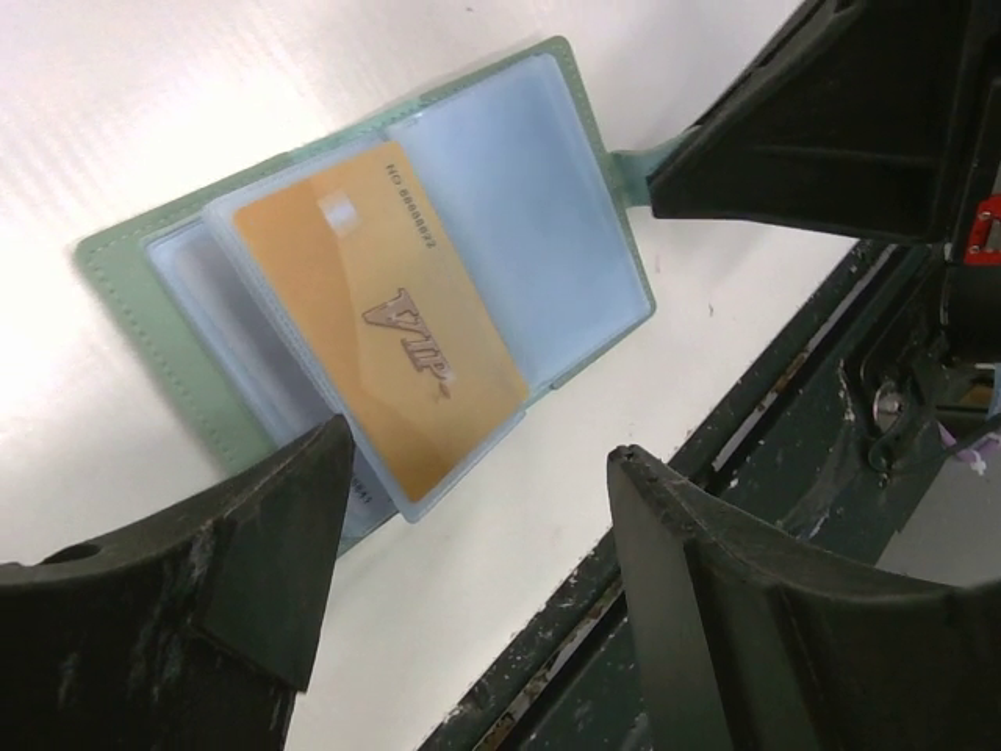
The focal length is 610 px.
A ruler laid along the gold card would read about 0.085m.
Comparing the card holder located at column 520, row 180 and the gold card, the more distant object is the card holder.
